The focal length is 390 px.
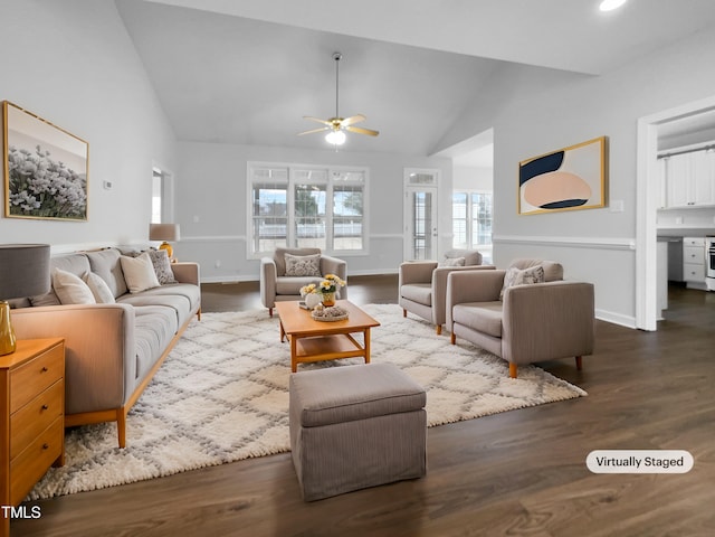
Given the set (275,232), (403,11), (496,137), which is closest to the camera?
(403,11)

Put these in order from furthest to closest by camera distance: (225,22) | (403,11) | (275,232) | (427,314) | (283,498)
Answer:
1. (275,232)
2. (225,22)
3. (427,314)
4. (403,11)
5. (283,498)

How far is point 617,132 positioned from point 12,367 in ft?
17.4

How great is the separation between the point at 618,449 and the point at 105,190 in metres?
4.97

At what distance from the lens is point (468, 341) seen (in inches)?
138

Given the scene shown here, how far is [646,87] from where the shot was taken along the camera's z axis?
397 cm

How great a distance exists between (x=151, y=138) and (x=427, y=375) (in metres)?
5.43

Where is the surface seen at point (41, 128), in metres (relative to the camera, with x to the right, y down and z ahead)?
(-2.39, -1.06, 2.99)

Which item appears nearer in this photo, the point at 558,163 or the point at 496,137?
the point at 558,163

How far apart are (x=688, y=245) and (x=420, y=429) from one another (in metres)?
7.66

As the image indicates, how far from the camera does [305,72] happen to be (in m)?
6.09

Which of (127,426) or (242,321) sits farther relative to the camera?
(242,321)

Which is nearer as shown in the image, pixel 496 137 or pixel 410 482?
pixel 410 482

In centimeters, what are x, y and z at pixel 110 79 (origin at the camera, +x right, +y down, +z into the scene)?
(-270, -206, 432)

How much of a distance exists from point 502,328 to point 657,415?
3.19 feet

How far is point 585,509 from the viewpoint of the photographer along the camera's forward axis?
148cm

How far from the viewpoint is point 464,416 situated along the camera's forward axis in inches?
87.6

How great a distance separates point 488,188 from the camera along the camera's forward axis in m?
11.0

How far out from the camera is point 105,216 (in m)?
4.33

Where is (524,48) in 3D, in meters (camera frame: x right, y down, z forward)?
(1.62, -2.13, 3.83)

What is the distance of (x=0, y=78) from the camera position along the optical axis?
8.39 feet

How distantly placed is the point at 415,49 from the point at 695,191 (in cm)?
550

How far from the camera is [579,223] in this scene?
4.80m
